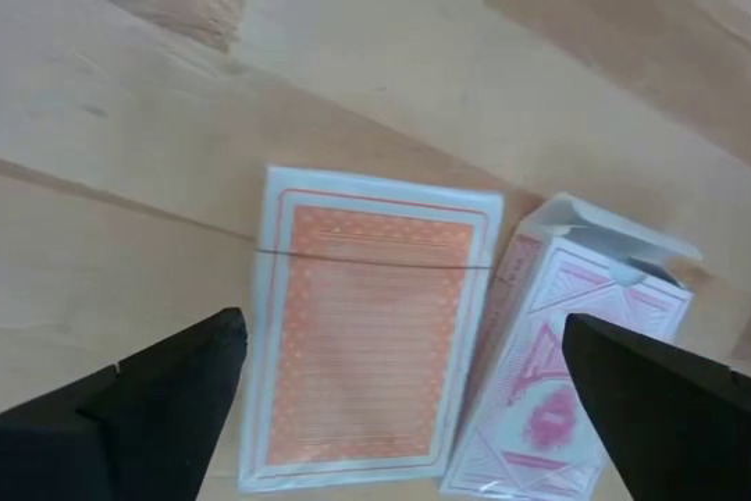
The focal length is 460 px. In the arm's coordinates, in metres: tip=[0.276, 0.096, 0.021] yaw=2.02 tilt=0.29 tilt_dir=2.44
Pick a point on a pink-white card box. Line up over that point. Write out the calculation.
Pink-white card box: pixel (543, 395)
Where the gripper would land: (377, 295)
Gap right in the image ~ 0.056 m
Gap up in the image ~ -0.039 m
Image right, in the arm's axes = (cos(yaw), sin(yaw)) = (cos(2.02), sin(2.02)) = (-0.434, 0.901)
Image up, in the arm's axes = (-sin(yaw), cos(yaw)) = (-0.901, -0.434)
Move = gap right * image right + gap up * image up = 0.056 * (-0.434, 0.901) + (-0.039) * (-0.901, -0.434) = (0.011, 0.067) m
New position = tip + move = (0.276, 0.096) + (0.011, 0.067) = (0.287, 0.163) m
Distance to move = sqrt(0.011**2 + 0.067**2) = 0.068 m
Lined up before moving (within 0.02 m)? 0.068 >= 0.02, so no
